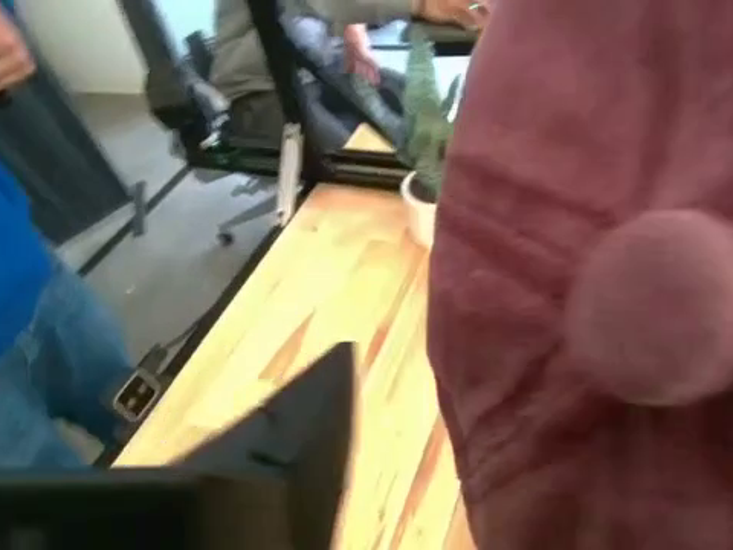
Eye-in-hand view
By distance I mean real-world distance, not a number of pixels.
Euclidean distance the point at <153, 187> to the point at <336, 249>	242 cm.
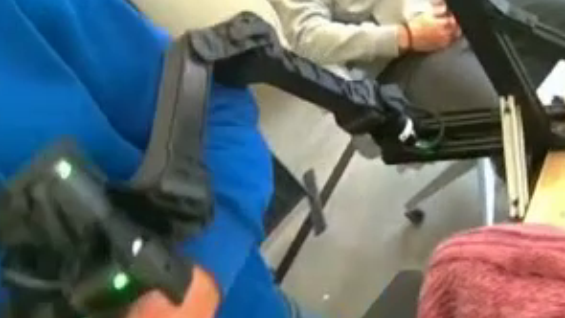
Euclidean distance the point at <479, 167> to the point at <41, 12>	190 cm.
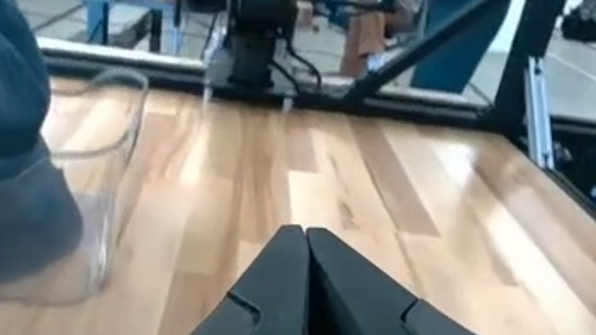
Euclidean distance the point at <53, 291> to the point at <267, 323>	31 cm.
